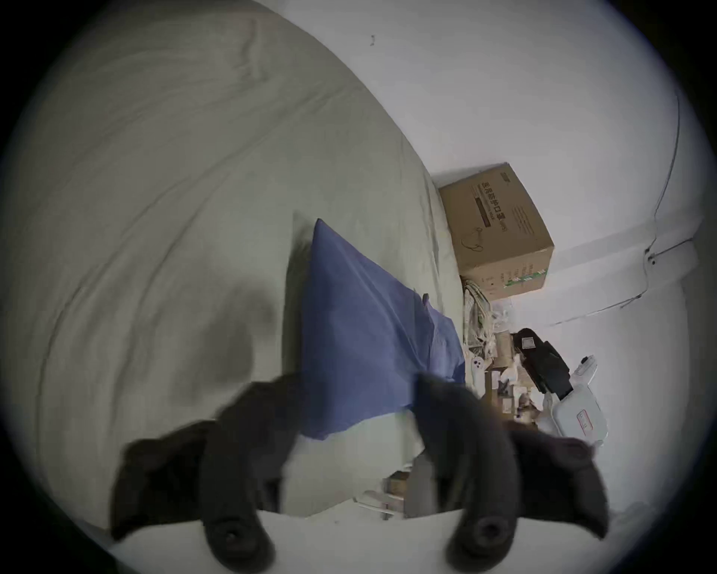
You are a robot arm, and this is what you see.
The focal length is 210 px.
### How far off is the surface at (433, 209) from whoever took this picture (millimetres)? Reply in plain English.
The depth of the surface at (433, 209) is 759 mm.

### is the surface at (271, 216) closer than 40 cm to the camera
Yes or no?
yes

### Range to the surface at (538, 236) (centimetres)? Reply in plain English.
The surface at (538, 236) appears at a camera distance of 72.4 cm.

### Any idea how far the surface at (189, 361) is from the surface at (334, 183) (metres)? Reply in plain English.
The surface at (334, 183) lies at a distance from the surface at (189, 361) of about 0.250 m.

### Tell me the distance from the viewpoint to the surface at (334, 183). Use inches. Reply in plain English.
The surface at (334, 183) sits 10.0 in from the camera.

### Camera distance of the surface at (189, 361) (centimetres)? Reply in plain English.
The distance from the camera to the surface at (189, 361) is 9.2 cm.

